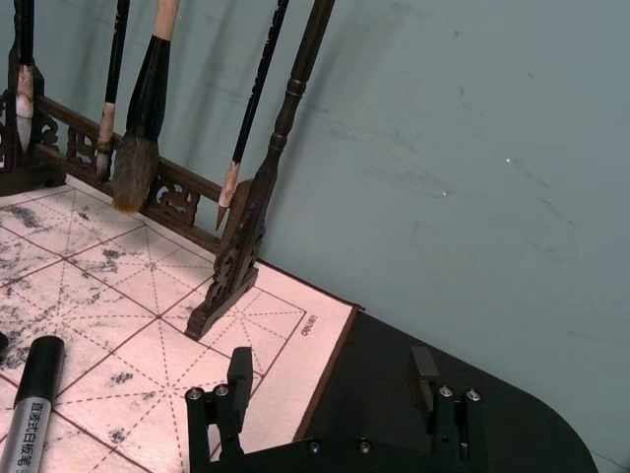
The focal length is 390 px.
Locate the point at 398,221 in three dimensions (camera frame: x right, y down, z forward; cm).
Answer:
(8.7, -1.6, 39.6)

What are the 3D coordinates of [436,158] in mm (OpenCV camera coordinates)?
(117, -74, 366)

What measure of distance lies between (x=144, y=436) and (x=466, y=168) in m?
0.333

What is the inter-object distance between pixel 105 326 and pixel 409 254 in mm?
285

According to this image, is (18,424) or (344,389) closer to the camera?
(18,424)

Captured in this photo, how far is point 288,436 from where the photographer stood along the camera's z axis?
265 mm

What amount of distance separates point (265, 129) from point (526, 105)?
9.60 inches

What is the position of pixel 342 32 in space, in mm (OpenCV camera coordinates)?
(27, -188, 354)

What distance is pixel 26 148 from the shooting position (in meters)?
0.352

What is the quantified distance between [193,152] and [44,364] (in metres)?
0.268

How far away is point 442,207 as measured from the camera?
380mm

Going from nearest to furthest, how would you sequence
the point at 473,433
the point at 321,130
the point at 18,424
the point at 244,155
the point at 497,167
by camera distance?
the point at 473,433
the point at 18,424
the point at 497,167
the point at 321,130
the point at 244,155

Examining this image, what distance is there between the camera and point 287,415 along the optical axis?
0.278 metres

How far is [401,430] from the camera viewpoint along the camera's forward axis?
296 millimetres

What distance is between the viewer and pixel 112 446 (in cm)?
22.1

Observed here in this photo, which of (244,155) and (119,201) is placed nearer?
(119,201)

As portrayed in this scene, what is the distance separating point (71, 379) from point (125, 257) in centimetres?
14.1

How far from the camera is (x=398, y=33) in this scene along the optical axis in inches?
13.44

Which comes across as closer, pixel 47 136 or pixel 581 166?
pixel 581 166

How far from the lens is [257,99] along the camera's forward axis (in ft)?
0.914

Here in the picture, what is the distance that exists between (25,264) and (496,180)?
1.356 feet

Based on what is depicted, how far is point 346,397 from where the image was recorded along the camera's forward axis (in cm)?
30.7

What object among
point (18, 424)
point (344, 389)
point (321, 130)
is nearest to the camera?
point (18, 424)
